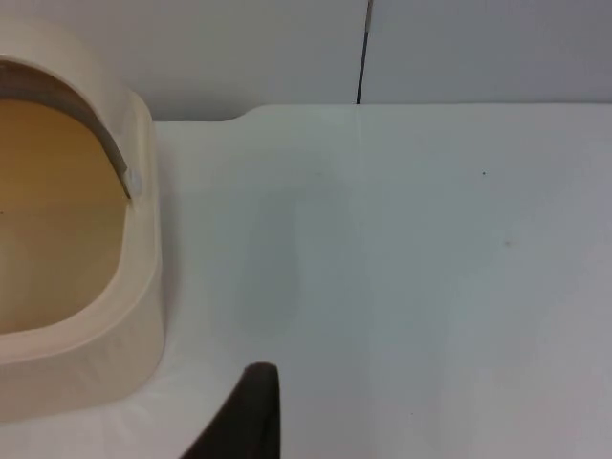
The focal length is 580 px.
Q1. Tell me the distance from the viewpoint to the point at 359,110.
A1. About 692 millimetres

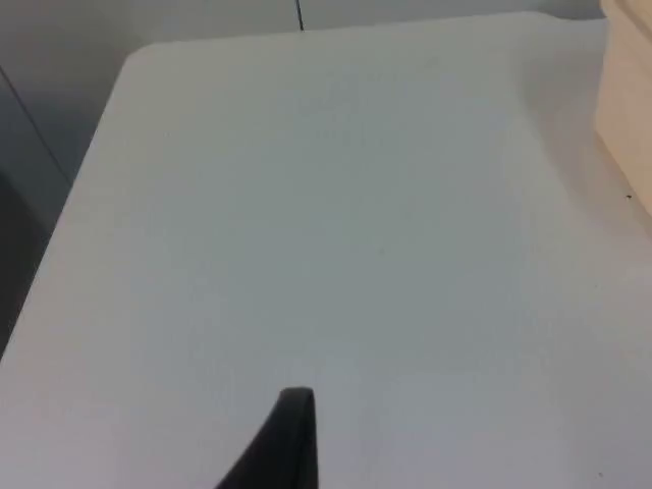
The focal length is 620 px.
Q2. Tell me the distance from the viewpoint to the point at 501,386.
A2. About 426 millimetres

